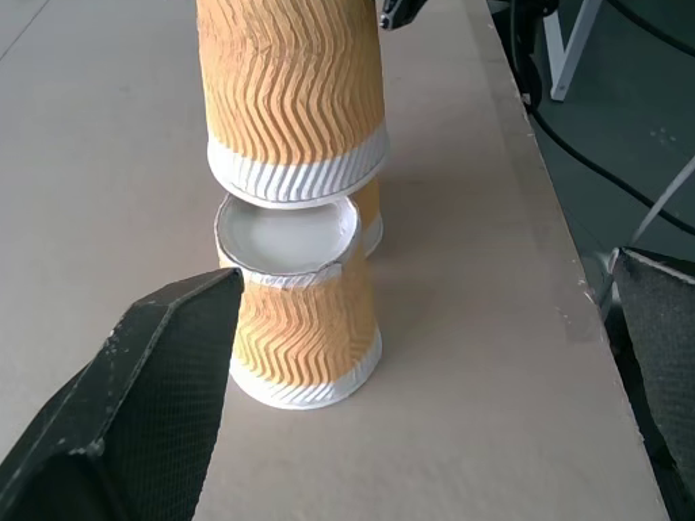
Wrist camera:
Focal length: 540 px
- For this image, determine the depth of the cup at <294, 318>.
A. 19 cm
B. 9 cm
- A. 19 cm
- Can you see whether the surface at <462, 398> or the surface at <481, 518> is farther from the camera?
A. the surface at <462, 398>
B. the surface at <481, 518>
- A. the surface at <462, 398>
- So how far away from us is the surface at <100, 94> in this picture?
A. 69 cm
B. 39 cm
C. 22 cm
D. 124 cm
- B. 39 cm
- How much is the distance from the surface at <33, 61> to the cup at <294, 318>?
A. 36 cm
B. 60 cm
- A. 36 cm
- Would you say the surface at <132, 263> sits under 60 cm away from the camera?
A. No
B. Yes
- B. Yes
